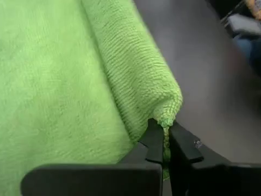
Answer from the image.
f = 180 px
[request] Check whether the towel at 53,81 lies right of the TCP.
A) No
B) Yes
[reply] A
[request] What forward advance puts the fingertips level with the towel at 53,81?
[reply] 15 mm
